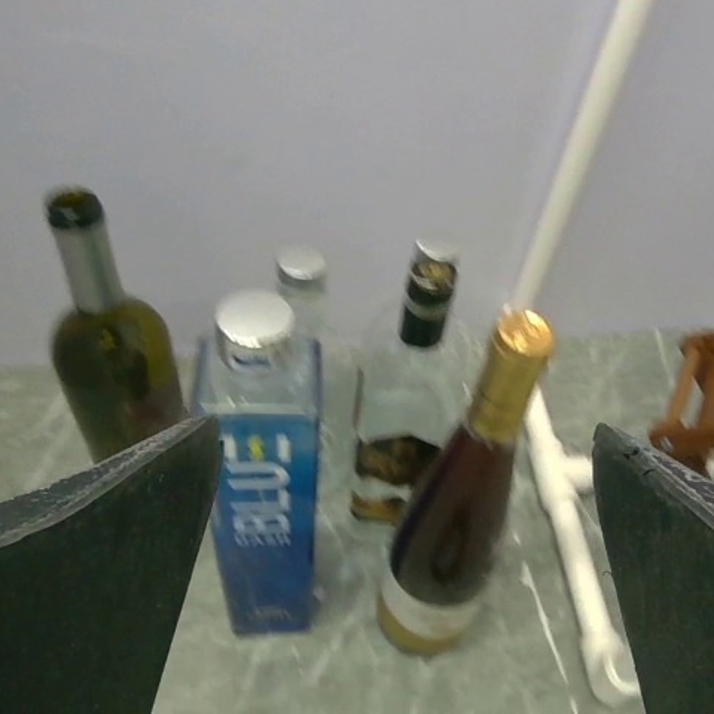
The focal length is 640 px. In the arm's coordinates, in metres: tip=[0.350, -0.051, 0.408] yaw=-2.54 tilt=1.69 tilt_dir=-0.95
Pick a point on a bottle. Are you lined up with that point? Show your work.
Bottle: pixel (448, 531)
Spot straight below the gripper: below the image
Offset right in the image: about 0.050 m
Offset up in the image: about 0.108 m
Image right, in the arm's axes = (cos(yaw), sin(yaw)) = (cos(-2.54), sin(-2.54)) = (-0.824, -0.566)
Image up, in the arm's axes = (-sin(yaw), cos(yaw)) = (0.566, -0.824)
Move = offset right * image right + offset up * image up = 0.050 * (-0.824, -0.566) + 0.108 * (0.566, -0.824) = (0.020, -0.117) m
Goal = tip + move = (0.350, -0.051) + (0.020, -0.117) = (0.370, -0.168) m
Distance to move = sqrt(0.020^2 + (-0.117)^2) = 0.119 m
Lined up (within 0.02 m)? 0.119 >= 0.02, so no
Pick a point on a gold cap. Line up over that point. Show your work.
Gold cap: pixel (522, 342)
Spot straight below the gripper: below the image
Offset right in the image: about 0.057 m
Offset up in the image: about 0.113 m
Image right, in the arm's axes = (cos(yaw), sin(yaw)) = (cos(-2.54), sin(-2.54)) = (-0.824, -0.566)
Image up, in the arm's axes = (-sin(yaw), cos(yaw)) = (0.566, -0.824)
Move = offset right * image right + offset up * image up = 0.057 * (-0.824, -0.566) + 0.113 * (0.566, -0.824) = (0.017, -0.125) m
Goal = tip + move = (0.350, -0.051) + (0.017, -0.125) = (0.367, -0.176) m
Distance to move = sqrt(0.017^2 + (-0.125)^2) = 0.126 m
Already lined up (within 0.02 m)? 0.126 >= 0.02, so no
